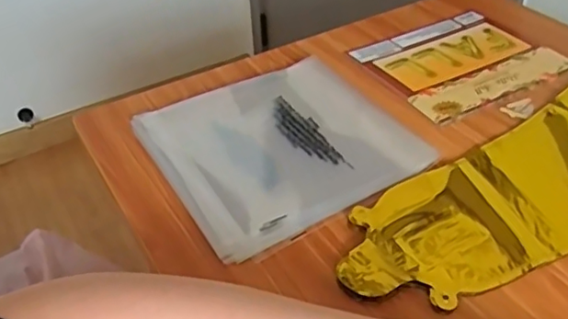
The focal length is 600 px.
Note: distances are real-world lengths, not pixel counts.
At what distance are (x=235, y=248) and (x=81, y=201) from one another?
5.070 ft

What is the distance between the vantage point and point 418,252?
0.43 meters

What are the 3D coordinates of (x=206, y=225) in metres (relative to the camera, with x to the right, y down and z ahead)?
(-0.061, 0.052, 0.465)

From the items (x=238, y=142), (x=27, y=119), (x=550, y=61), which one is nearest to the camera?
(x=238, y=142)

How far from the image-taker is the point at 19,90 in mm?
1744

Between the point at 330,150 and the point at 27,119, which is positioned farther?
the point at 27,119

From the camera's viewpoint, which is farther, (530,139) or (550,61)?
(550,61)

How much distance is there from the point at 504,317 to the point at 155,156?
1.064 ft

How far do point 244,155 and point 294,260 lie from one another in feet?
0.45

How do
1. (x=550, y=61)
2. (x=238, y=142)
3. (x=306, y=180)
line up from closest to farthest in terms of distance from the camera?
(x=306, y=180)
(x=238, y=142)
(x=550, y=61)

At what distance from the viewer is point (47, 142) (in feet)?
5.92

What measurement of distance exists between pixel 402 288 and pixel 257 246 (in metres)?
0.11

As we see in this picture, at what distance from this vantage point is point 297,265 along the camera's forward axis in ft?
1.41

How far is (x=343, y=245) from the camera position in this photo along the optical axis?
447 millimetres

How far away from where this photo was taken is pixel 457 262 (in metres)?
0.43

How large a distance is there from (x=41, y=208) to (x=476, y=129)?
1.60 m

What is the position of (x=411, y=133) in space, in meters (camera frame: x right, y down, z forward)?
(0.117, -0.024, 0.546)

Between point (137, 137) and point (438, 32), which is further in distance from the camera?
point (438, 32)

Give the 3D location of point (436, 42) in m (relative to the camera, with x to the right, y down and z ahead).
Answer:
(0.173, -0.133, 0.677)

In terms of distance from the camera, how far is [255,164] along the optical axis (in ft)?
1.72

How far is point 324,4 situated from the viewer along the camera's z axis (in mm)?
1792

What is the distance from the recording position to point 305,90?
1.969ft

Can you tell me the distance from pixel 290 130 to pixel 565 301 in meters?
0.27
